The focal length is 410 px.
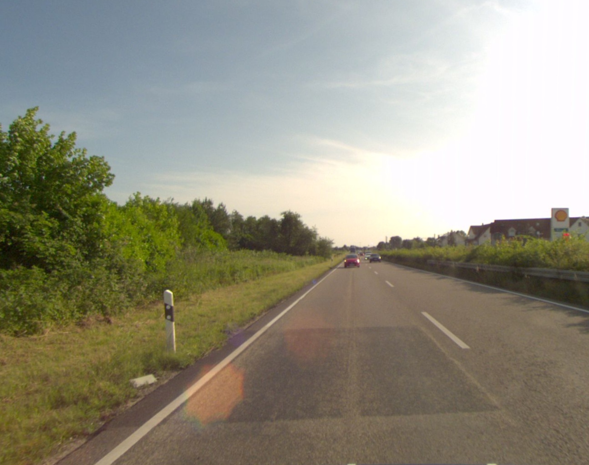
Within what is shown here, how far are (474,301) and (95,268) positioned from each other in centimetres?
1172

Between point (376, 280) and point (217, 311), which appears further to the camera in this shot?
point (376, 280)

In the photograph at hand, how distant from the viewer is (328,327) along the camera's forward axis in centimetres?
919

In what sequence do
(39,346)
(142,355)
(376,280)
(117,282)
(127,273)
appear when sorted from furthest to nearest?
(376,280) > (127,273) > (117,282) > (39,346) > (142,355)

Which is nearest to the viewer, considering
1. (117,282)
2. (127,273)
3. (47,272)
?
(117,282)

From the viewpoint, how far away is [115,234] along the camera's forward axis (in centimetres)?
1592

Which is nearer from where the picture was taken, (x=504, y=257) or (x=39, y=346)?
(x=39, y=346)

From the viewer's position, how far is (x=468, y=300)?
12.4 meters

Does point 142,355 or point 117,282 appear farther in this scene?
point 117,282

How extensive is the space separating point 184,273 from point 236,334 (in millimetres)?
11171

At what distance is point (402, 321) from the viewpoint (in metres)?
9.35

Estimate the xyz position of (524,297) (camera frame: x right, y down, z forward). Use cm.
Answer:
(740, 205, 1220)

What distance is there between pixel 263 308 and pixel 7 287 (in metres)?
6.19

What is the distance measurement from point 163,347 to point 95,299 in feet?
16.0

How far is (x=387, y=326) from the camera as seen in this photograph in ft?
29.1

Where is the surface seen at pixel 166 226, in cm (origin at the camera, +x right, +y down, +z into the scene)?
(-839, -30, 2995)

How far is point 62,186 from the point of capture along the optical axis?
14.8 metres

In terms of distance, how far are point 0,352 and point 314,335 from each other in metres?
5.95

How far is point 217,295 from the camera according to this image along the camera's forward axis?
19.5m

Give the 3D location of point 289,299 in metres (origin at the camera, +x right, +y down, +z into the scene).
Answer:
(-0.05, 2.58, 15.93)

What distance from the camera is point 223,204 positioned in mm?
68316

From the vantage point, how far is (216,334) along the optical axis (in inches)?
356

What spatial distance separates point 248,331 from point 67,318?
4346mm
